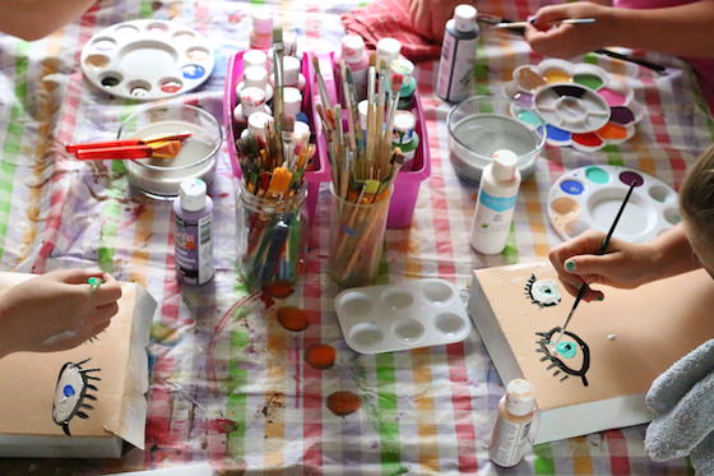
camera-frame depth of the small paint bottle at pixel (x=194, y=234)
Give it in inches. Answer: 49.6 inches.
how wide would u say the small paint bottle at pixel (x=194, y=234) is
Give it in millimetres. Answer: 36 millimetres.
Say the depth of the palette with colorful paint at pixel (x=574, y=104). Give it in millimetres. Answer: 1517 millimetres.
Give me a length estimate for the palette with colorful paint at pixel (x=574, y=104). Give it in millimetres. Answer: 153 millimetres.
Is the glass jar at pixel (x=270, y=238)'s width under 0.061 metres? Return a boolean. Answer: False
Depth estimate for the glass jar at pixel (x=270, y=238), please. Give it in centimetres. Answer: 127.5 centimetres.
